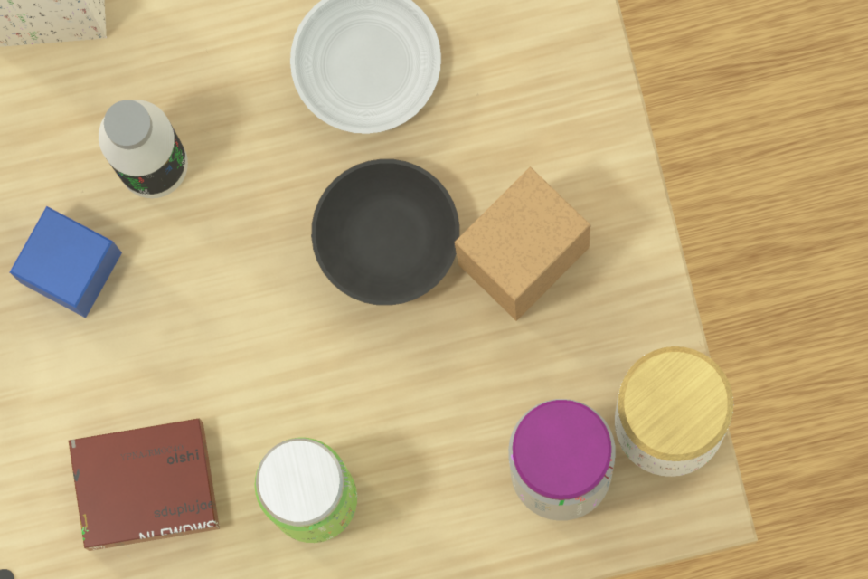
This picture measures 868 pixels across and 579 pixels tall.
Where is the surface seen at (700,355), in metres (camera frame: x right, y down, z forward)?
(0.170, 0.042, 2.135)

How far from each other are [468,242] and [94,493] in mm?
303

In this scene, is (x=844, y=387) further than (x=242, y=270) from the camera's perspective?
Yes

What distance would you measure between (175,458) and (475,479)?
201 millimetres

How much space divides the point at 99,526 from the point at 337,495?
193mm

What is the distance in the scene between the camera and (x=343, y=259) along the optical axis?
2253 millimetres

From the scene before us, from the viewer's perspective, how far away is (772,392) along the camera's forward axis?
9.923 feet

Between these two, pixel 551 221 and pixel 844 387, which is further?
pixel 844 387

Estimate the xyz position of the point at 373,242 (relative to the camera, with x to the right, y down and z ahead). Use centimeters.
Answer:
(-4.1, -3.2, 225.9)

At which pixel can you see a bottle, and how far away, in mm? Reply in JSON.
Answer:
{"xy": [143, 148], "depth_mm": 2157}

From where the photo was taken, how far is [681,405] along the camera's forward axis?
2129 millimetres

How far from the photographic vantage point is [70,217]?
2273mm

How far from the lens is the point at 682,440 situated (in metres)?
2.12

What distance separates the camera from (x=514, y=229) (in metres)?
2.17

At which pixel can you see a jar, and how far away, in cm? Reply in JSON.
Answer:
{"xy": [561, 459], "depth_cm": 209.2}

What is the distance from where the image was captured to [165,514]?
2.21 m

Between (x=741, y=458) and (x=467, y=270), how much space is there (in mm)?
833

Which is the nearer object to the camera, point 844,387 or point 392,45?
point 392,45

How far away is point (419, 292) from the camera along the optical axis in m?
2.23
